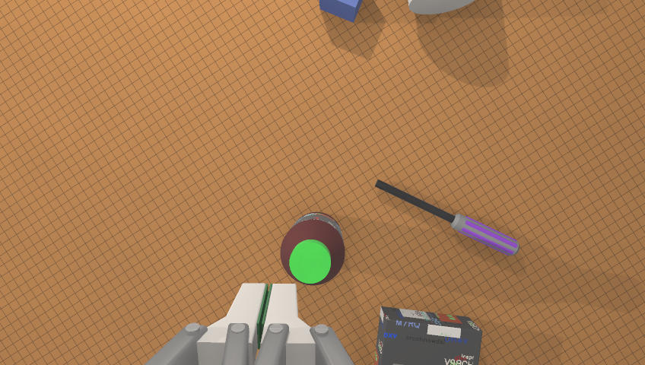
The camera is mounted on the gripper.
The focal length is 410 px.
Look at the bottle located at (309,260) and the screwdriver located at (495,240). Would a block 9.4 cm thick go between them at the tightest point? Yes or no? no
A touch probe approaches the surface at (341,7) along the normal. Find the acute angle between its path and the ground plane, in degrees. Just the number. 0
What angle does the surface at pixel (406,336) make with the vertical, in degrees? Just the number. 90
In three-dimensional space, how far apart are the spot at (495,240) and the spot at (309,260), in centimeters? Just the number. 20.6
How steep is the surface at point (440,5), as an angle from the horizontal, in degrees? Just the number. 90
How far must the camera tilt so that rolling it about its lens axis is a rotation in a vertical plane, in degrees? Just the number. 89
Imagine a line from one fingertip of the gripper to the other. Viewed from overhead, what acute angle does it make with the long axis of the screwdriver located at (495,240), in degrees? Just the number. 25
